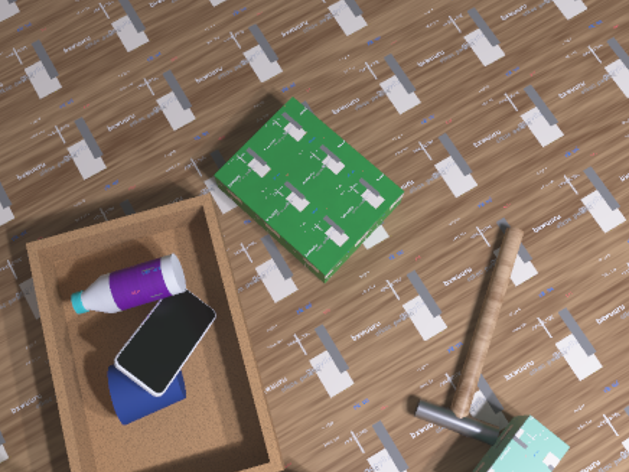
Question: i need the depth for the bottle seen at column 132, row 286
A) 1012 millimeters
B) 451 millimeters
C) 676 millimeters
D) 1516 millimeters
Answer: A

Question: i need the depth for the phone seen at column 165, row 341
A) 4038 millimeters
B) 2019 millimeters
C) 1010 millimeters
D) 8076 millimeters
Answer: C

Question: i need the depth for pixel column 136, row 422
A) 3466 millimeters
B) 1055 millimeters
C) 1912 millimeters
D) 6282 millimeters
Answer: B

Question: i need the depth for pixel column 414, row 227
A) 769 millimeters
B) 1131 millimeters
Answer: B

